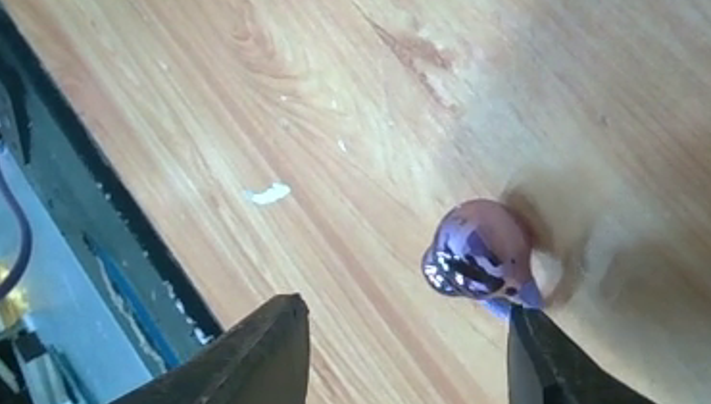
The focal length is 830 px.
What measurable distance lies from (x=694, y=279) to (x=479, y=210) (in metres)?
0.044

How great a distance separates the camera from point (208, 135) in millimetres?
270

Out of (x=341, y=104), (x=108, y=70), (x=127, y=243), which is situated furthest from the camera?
(x=127, y=243)

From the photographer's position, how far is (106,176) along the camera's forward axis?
1.366ft

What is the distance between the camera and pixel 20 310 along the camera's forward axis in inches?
35.47

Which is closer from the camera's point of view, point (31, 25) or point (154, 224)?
point (154, 224)

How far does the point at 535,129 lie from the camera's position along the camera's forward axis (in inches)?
5.54

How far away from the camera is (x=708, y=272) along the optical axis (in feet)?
0.395

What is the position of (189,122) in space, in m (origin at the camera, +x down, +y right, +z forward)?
(-0.026, -0.053, 0.277)

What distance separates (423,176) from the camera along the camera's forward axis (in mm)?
175

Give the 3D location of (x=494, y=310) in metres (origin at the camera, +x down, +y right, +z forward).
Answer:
(0.022, 0.028, 0.163)

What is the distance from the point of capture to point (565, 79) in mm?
130

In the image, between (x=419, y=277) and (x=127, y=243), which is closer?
(x=419, y=277)

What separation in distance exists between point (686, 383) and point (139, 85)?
8.97 inches

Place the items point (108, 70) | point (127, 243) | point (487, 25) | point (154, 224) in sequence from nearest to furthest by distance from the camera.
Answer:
point (487, 25)
point (108, 70)
point (154, 224)
point (127, 243)

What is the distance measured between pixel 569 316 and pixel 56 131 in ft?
1.164

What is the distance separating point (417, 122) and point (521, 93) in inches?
1.32

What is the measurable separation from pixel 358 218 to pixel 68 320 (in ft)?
1.748

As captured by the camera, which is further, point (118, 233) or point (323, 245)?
point (118, 233)

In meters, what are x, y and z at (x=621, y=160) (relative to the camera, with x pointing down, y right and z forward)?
(-0.006, 0.042, 0.126)

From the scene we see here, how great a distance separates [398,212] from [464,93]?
45mm

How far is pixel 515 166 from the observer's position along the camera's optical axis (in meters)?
0.148

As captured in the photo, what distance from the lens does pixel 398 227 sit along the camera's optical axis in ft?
0.634
